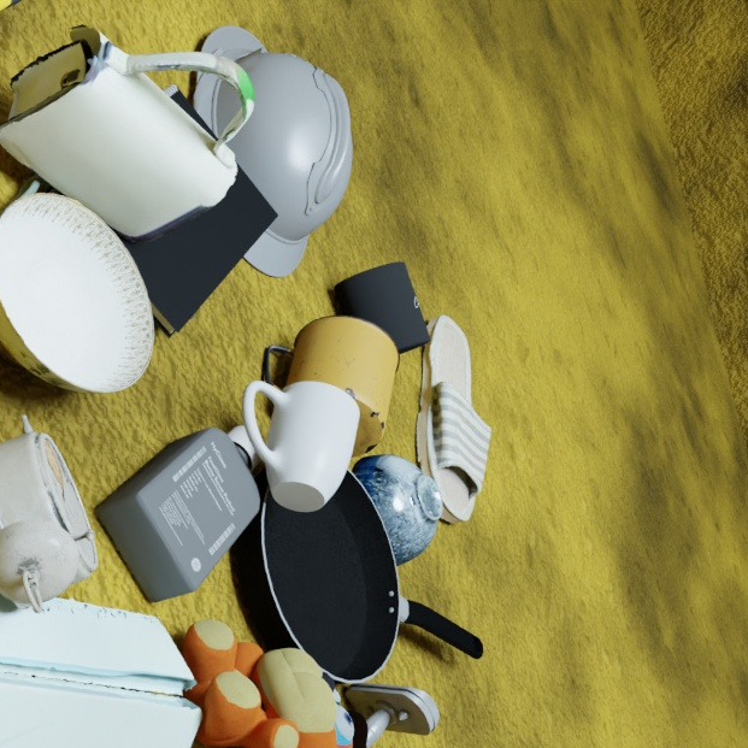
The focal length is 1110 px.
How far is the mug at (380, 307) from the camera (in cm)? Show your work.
Edges: (373, 267), (403, 353)
True size: about 9.6 cm
Size in pixels = sqrt((403 - 373)^2 + (353 - 267)^2) = 91 px
Distance = focal length * true size / size in pixels = 1110 * 9.6 / 91 = 117.1 cm
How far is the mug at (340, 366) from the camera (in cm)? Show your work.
Edges: (268, 347), (379, 443)
True size: about 13.6 cm
Size in pixels = sqrt((379 - 268)^2 + (443 - 347)^2) = 147 px
Distance = focal length * true size / size in pixels = 1110 * 13.6 / 147 = 102.7 cm
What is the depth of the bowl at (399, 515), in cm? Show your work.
Edges: (372, 455), (419, 555)
True size: about 11.0 cm
Size in pixels = sqrt((419 - 372)^2 + (555 - 455)^2) = 110 px
Distance = focal length * true size / size in pixels = 1110 * 11.0 / 110 = 111.0 cm
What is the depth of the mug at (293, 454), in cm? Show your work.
Edges: (302, 381), (302, 512)
True size: about 10.5 cm
Size in pixels = 512 - 381 = 131 px
Distance = focal length * true size / size in pixels = 1110 * 10.5 / 131 = 89.0 cm
